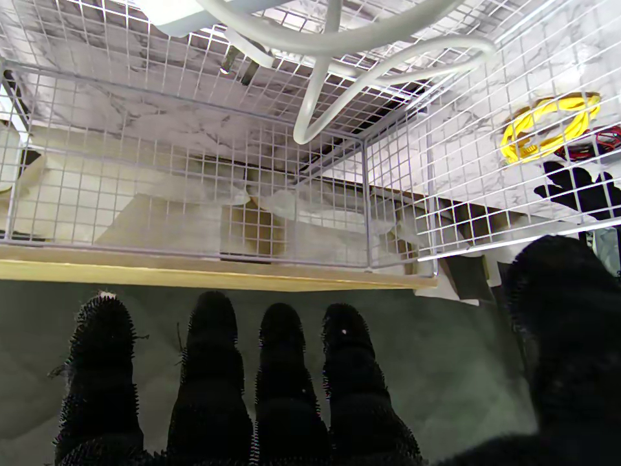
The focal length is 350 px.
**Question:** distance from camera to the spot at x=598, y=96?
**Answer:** 0.350 metres

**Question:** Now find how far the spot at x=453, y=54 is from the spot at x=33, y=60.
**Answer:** 0.352 metres

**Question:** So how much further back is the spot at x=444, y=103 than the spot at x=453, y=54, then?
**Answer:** 0.073 metres

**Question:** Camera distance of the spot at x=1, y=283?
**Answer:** 0.564 metres

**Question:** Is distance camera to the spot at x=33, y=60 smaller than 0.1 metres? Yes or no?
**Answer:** no

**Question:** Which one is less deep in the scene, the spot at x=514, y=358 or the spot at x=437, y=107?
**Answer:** the spot at x=437, y=107

